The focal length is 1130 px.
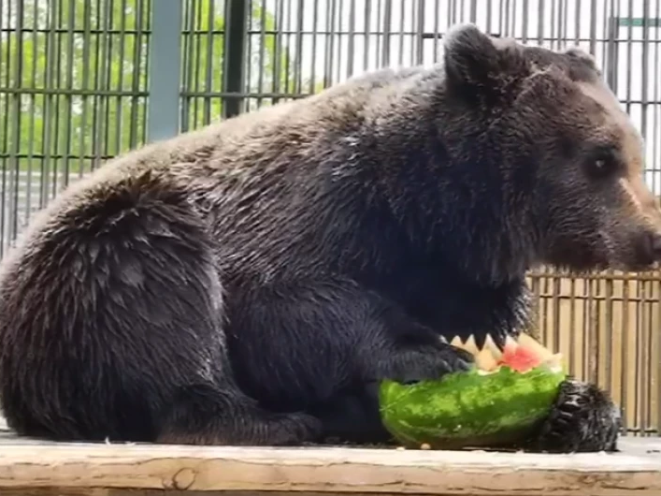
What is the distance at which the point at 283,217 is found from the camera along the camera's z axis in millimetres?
2038

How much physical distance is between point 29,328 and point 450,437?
79 centimetres

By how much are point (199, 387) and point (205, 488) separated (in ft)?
1.95

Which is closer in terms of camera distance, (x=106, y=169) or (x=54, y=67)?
(x=106, y=169)

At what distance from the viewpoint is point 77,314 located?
2000mm

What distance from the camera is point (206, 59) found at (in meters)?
4.16

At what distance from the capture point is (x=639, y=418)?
14.7 ft

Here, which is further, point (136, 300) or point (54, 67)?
point (54, 67)

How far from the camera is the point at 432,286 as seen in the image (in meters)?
2.10

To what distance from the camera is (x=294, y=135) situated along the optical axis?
2.16 m

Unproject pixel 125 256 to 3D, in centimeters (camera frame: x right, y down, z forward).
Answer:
(-37, 2, 204)

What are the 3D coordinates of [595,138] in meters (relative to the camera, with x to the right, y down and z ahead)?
(0.47, -0.19, 2.02)

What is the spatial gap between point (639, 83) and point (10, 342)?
2975 millimetres

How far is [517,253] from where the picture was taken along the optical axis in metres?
2.13

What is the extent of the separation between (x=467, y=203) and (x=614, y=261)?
28cm

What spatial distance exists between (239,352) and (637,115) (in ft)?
8.99

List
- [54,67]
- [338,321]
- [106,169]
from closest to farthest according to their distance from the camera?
1. [338,321]
2. [106,169]
3. [54,67]

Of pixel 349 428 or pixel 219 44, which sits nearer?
pixel 349 428

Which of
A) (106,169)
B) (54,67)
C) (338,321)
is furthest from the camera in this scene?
(54,67)

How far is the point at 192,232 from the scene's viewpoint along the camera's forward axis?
6.84 feet

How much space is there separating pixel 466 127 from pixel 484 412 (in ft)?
1.79

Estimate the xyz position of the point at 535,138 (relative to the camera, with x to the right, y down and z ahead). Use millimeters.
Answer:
(372, -200, 2055)

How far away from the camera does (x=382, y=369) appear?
1.91 m
